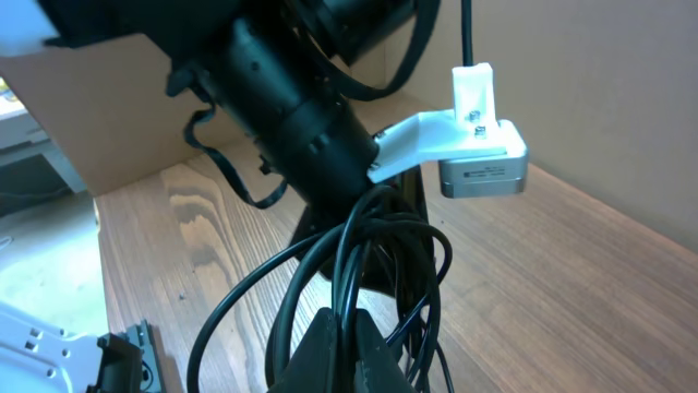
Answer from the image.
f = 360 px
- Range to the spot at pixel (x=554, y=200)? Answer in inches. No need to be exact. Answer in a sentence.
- Looking through the camera, the spot at pixel (x=554, y=200) is about 25 inches away.
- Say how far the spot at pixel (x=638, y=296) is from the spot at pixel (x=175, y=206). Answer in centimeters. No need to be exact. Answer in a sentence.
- The distance separating the spot at pixel (x=638, y=296) and the spot at pixel (x=175, y=206) is roughly 80 centimeters.
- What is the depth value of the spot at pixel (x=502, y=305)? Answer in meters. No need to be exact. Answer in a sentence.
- The spot at pixel (x=502, y=305) lies at roughly 0.50 meters from the camera.
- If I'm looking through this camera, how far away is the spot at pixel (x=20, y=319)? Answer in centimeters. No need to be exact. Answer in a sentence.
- The z-distance from the camera to the spot at pixel (x=20, y=319) is 27 centimeters.
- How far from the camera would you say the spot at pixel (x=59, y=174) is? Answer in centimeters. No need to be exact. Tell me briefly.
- The spot at pixel (x=59, y=174) sits 189 centimeters from the camera.
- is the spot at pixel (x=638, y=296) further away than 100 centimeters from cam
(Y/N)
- N
